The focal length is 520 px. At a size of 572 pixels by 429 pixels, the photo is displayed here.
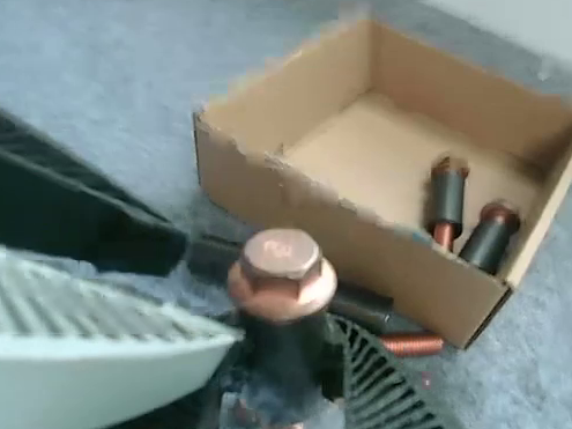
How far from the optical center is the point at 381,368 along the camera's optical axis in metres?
0.10

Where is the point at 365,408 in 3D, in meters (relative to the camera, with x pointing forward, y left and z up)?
(0.091, -0.014, -0.034)

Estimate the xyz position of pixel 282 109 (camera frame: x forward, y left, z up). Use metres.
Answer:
(0.282, 0.002, 0.057)

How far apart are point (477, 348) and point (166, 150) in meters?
0.19

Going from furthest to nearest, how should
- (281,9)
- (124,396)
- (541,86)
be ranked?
(281,9)
(541,86)
(124,396)

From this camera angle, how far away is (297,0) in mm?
449

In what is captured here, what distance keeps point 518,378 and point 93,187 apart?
0.19 meters

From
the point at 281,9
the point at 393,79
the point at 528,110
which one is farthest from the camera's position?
the point at 281,9

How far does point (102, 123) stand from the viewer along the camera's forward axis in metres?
0.31

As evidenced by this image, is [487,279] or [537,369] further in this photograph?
[537,369]

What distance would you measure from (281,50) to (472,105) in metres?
0.15

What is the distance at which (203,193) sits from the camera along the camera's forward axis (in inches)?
10.77

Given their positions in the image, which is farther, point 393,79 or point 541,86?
point 541,86

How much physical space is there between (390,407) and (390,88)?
0.29 meters

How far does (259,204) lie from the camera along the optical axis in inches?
9.60

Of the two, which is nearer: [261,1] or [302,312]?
[302,312]

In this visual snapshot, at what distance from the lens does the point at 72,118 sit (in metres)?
0.31

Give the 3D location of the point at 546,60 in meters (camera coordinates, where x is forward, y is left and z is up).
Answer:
(0.420, -0.213, 0.126)

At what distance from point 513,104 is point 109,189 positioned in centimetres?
26.7

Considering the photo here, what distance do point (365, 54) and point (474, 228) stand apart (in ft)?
0.44

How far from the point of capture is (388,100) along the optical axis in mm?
350

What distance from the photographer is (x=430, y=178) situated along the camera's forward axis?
299mm

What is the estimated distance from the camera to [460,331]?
21.3 centimetres
